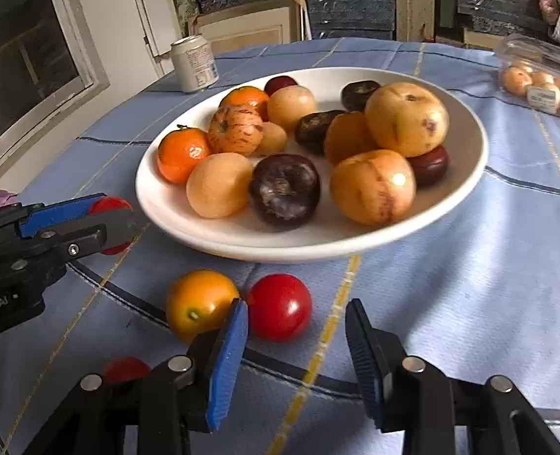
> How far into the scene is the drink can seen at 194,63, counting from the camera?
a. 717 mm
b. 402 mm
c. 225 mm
b
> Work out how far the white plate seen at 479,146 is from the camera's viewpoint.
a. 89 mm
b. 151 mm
b
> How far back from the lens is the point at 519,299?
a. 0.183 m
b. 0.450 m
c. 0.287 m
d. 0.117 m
d
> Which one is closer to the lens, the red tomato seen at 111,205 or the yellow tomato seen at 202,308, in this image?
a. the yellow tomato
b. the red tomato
a
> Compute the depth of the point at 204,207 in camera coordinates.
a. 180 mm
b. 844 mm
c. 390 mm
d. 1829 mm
a
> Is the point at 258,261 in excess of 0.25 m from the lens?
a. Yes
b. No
b
